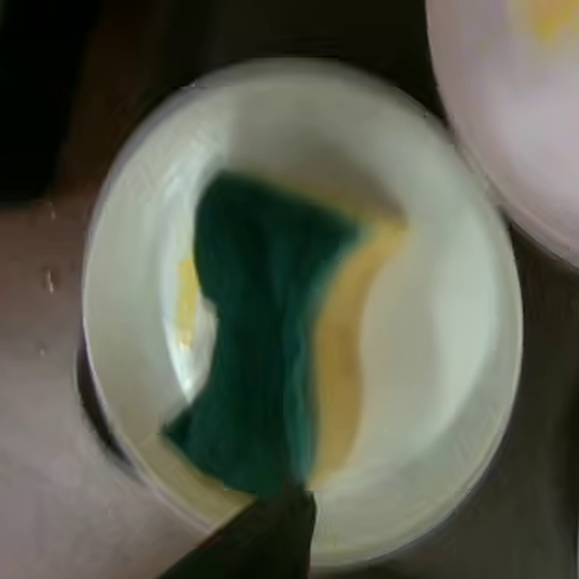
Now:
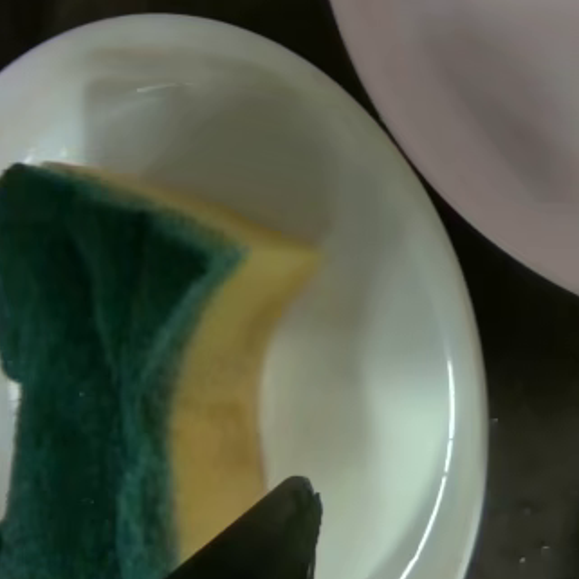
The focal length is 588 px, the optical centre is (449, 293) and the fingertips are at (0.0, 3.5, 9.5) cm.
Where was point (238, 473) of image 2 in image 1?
[349, 372]
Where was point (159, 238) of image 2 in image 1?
[320, 223]
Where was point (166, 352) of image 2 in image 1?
[321, 291]
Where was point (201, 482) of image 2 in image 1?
[331, 374]
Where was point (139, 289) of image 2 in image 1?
[306, 253]
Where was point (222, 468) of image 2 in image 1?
[342, 367]
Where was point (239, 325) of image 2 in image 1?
[358, 277]
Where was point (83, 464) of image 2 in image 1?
[257, 359]
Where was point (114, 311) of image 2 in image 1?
[286, 264]
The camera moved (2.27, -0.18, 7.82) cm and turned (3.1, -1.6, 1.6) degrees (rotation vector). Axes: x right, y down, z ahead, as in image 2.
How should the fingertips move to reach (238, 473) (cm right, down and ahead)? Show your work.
Same point in image 1: (349, 372)
Lens distortion: small
Without the rotation = (349, 372) rotated by (-3.1, 1.6, -1.6) degrees = (368, 407)
Disparity in x = 368 − 238 = 130 px
Pixels from centre = 368 − 449 = -81 px
Depth = (focal length × move right − pixels from centre × move ahead) ÷ disparity = (588 × 2.27 − (-81) × 7.82) ÷ 130 = (1334.76 − (-633.42)) ÷ 130 = 1968.18 ÷ 130 = 15.1 cm
Right of the camera = (x − centre x) × depth ÷ focal length = (238 − 449) × 15.1 ÷ 588 = -5.4 cm
Down from the camera = (y − centre y) × depth ÷ focal length = (473 − 293) × 15.1 ÷ 588 = 4.6 cm
Offset = (right, down, depth) − fingertips = (-5.4, 4.6, 15.1) − (0.0, 3.5, 9.5) = (-5.4, 1.1, 5.6) cm
Is that point where the fingertips would close? no
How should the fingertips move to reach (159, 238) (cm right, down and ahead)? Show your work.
Same point in image 1: (320, 223)
Lens distortion: small
Without the rotation = (320, 223) rotated by (-3.1, 1.6, -1.6) degrees = (336, 259)
Disparity in x = 336 − 159 = 177 px
Pixels from centre = 336 − 449 = -113 px
Depth = (focal length × move right − pixels from centre × move ahead) ÷ disparity = (588 × 2.27 − (-113) × 7.82) ÷ 177 = (1334.76 − (-883.66)) ÷ 177 = 2218.42 ÷ 177 = 12.5 cm
Right of the camera = (x − centre x) × depth ÷ focal length = (159 − 449) × 12.5 ÷ 588 = -6.2 cm
Down from the camera = (y − centre y) × depth ÷ focal length = (238 − 293) × 12.5 ÷ 588 = -1.2 cm
Offset = (right, down, depth) − fingertips = (-6.2, -1.2, 12.5) − (0.0, 3.5, 9.5) = (-6.2, -4.7, 3.0) cm
Is that point where the fingertips would close? no
